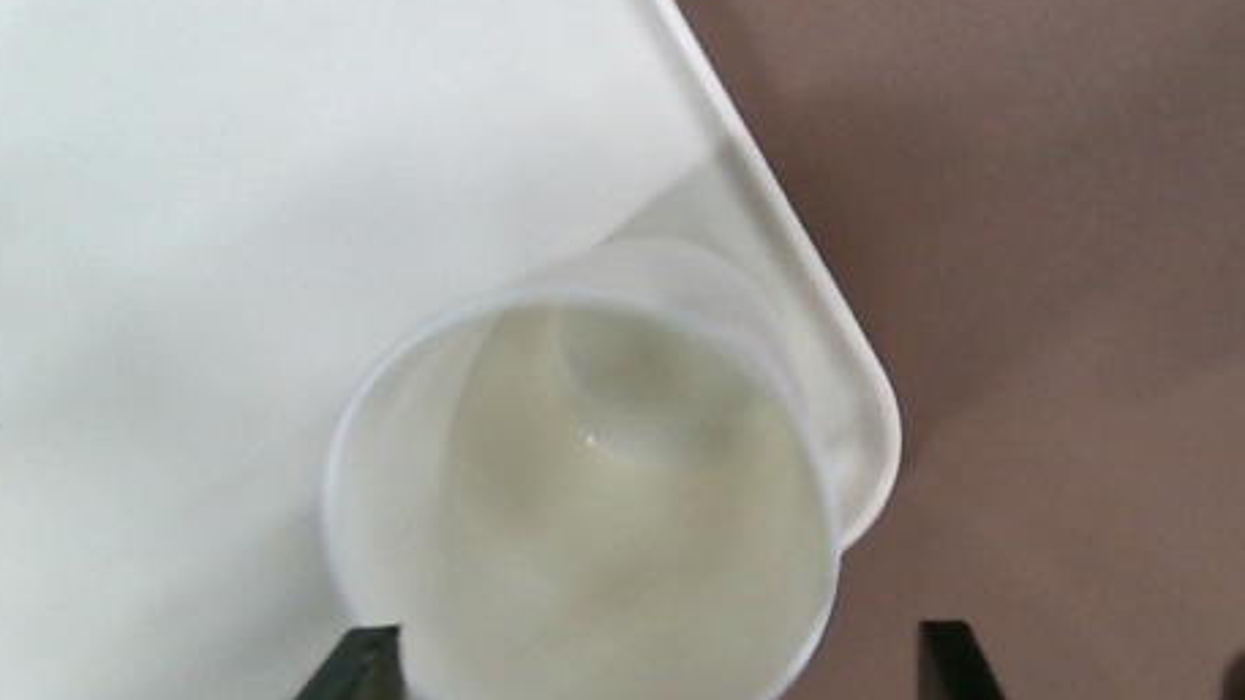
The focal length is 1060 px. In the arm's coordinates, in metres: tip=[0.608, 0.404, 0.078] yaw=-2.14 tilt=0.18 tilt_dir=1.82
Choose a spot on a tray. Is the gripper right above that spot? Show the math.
Tray: at (271, 36)
Going straight down, the gripper lands at: (711, 476)
Offset right in the image ≈ -0.091 m
Offset up in the image ≈ 0.092 m
Image right, in the arm's axes = (cos(yaw), sin(yaw)) = (cos(-2.14), sin(-2.14)) = (-0.539, -0.842)
Image up, in the arm's axes = (-sin(yaw), cos(yaw)) = (0.842, -0.539)
Move = offset right * image right + offset up * image up = -0.091 * (-0.539, -0.842) + 0.092 * (0.842, -0.539) = (0.127, 0.027) m
New position = tip + move = (0.608, 0.404) + (0.127, 0.027) = (0.735, 0.431) m
Distance to move = sqrt(0.127^2 + 0.027^2) = 0.130 m
Lined up (within 0.02 m)? 0.130 >= 0.02, so no
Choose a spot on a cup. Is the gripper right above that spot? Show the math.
Cup: at (578, 491)
Going straight down, the gripper lands at: (711, 476)
Offset right in the image ≈ -0.028 m
Offset up in the image ≈ -0.003 m
Image right, in the arm's axes = (cos(yaw), sin(yaw)) = (cos(-2.14), sin(-2.14)) = (-0.539, -0.842)
Image up, in the arm's axes = (-sin(yaw), cos(yaw)) = (0.842, -0.539)
Move = offset right * image right + offset up * image up = -0.028 * (-0.539, -0.842) + (-0.003) * (0.842, -0.539) = (0.013, 0.025) m
New position = tip + move = (0.608, 0.404) + (0.013, 0.025) = (0.621, 0.429) m
Distance to move = sqrt(0.013^2 + 0.025^2) = 0.028 m
Lined up (within 0.02 m)? 0.028 >= 0.02, so no
